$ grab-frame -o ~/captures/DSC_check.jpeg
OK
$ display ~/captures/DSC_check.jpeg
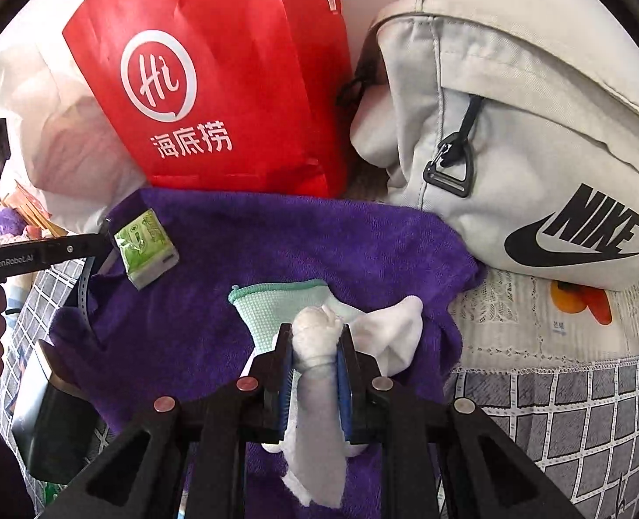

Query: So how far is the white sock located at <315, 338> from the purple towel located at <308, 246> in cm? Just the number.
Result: 11.0
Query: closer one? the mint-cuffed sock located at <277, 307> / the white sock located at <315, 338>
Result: white sock
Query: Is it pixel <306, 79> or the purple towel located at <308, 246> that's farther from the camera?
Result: purple towel located at <308, 246>
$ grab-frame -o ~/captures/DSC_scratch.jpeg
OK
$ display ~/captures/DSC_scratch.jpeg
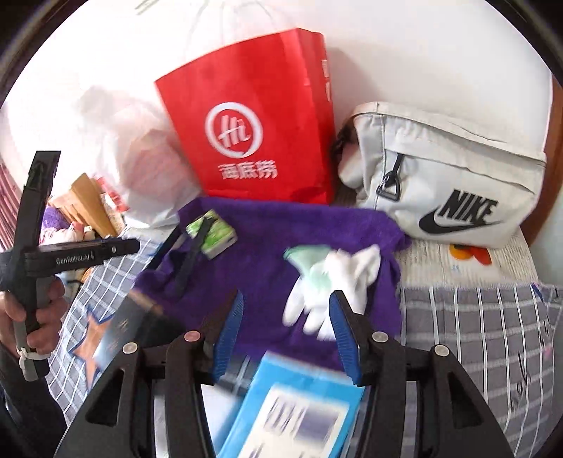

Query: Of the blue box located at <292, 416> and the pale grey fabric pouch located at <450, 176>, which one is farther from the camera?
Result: pale grey fabric pouch
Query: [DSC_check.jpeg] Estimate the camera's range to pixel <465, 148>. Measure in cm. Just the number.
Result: 13.3
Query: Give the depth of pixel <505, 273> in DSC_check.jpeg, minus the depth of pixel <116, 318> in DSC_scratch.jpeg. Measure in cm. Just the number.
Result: -2.7
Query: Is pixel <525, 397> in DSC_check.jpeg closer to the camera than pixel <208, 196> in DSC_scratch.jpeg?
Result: Yes.
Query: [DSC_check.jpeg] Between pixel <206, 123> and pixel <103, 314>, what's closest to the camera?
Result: pixel <206, 123>
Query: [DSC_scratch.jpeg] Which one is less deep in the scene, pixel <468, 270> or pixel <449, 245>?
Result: pixel <468, 270>
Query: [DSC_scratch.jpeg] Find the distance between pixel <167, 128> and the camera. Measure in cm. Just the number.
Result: 38.9
